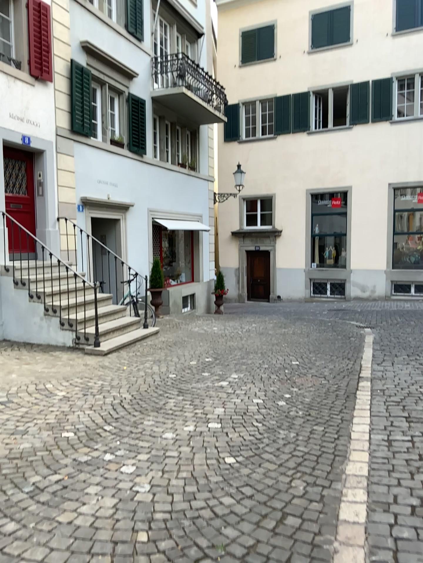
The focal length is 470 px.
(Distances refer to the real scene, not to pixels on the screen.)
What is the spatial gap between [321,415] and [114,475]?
2031mm

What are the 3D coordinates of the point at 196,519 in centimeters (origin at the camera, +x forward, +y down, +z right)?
(253, 130, -9)

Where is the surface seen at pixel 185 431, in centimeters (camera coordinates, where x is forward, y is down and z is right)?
(384, 125, -22)

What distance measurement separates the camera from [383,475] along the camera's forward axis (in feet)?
9.96

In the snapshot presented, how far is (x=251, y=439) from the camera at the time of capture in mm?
3682

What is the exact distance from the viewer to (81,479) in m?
2.96

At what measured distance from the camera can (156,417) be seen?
4.15 meters

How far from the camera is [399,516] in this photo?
2541 mm

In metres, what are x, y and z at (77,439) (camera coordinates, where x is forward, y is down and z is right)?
(3.64, 1.25, -1.05)

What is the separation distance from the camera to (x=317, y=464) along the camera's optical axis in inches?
128

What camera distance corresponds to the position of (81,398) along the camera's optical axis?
4727mm

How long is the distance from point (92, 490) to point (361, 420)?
243cm

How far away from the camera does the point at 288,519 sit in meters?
2.55

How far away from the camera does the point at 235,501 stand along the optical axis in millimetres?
2727
